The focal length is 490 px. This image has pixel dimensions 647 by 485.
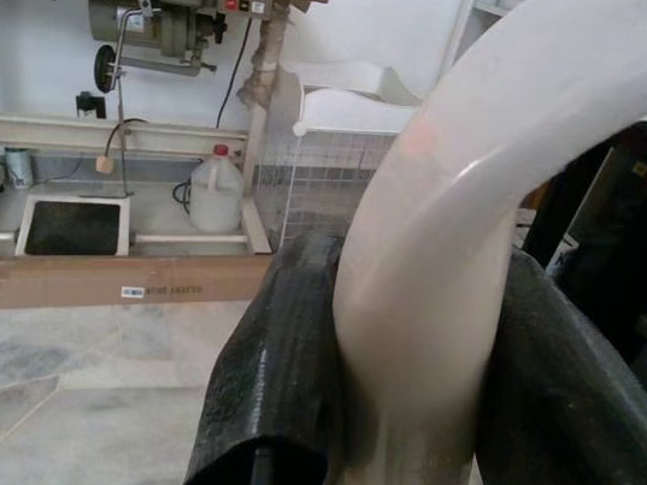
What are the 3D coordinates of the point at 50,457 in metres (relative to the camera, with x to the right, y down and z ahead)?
(-0.464, 0.366, 0.820)

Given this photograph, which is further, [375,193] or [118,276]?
[118,276]

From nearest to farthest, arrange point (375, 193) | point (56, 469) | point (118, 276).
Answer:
point (375, 193) → point (56, 469) → point (118, 276)

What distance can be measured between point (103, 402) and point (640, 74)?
3.372 feet

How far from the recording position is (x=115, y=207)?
1286mm

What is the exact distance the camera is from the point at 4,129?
4.209 feet

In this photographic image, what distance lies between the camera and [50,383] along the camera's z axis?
3.061ft

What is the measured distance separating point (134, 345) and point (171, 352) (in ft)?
0.264

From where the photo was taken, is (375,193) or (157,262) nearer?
(375,193)

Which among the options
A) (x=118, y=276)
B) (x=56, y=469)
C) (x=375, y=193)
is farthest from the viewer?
(x=118, y=276)

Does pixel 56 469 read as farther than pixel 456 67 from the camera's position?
Yes

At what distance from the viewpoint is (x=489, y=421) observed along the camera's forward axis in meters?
0.067

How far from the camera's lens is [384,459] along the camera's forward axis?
2.73 inches

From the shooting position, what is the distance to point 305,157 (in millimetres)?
1176

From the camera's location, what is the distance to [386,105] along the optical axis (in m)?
1.165

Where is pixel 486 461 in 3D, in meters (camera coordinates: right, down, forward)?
(0.023, 0.031, 0.069)

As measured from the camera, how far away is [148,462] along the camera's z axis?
2.772 feet

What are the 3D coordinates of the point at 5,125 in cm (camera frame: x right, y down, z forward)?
(-84.6, -31.1, 127.8)

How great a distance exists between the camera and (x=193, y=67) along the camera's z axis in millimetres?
1308

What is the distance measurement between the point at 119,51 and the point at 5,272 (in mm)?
533

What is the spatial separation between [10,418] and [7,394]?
0.056 meters

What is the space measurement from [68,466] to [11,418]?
150 mm
